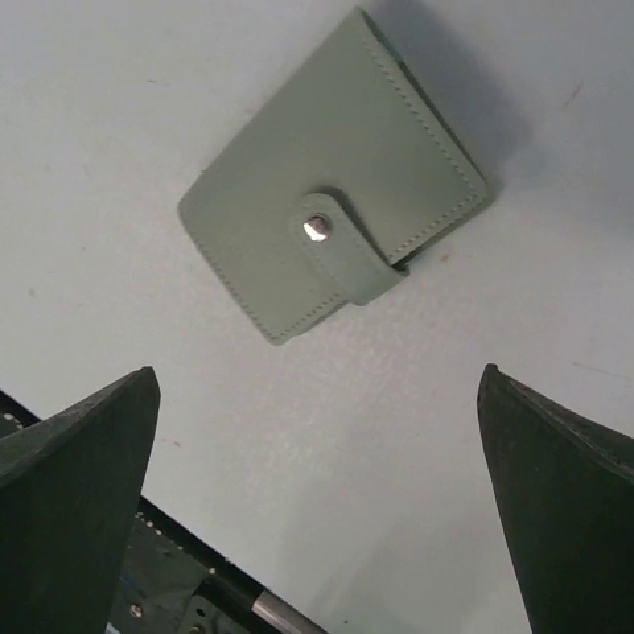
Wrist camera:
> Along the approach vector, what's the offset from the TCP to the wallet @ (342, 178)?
Approx. 80 mm
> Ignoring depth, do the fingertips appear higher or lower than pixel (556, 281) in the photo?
Lower
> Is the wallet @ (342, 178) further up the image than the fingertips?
Yes
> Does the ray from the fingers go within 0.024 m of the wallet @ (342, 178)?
Yes
